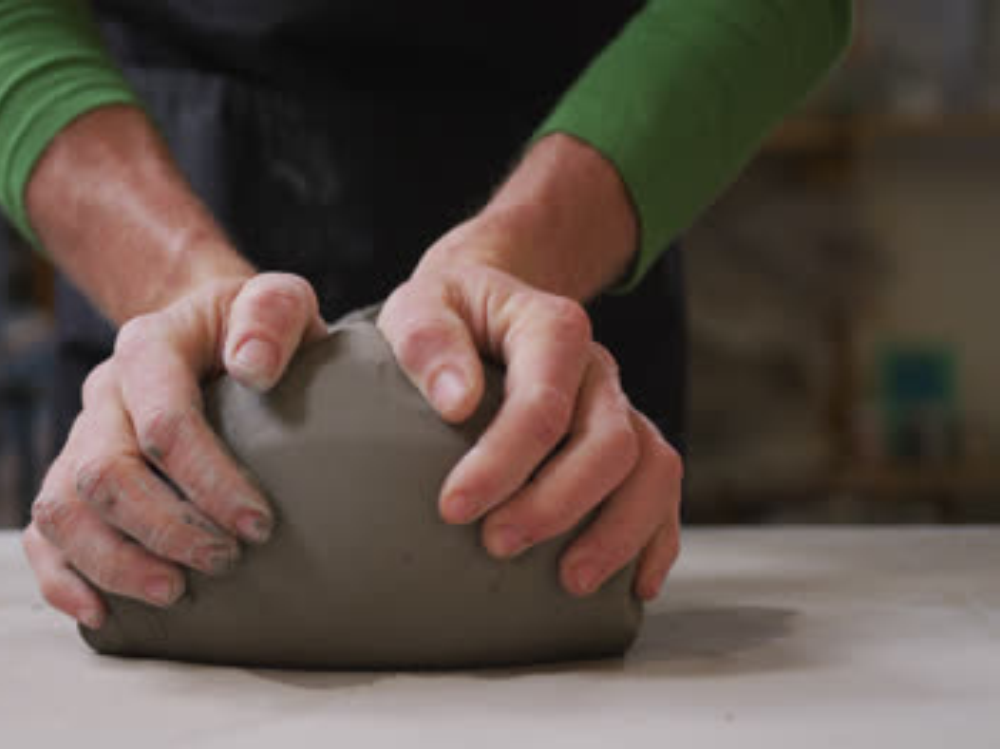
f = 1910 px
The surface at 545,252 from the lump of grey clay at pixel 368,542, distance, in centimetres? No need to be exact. roughly 20 cm
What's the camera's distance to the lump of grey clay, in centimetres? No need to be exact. roughly 74 cm
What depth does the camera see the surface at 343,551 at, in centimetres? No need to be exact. roughly 75 cm
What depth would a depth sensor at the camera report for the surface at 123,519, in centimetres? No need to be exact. roughly 74 cm
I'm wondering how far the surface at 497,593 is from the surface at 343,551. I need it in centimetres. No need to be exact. roughly 6 cm
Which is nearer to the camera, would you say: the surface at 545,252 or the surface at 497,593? the surface at 497,593
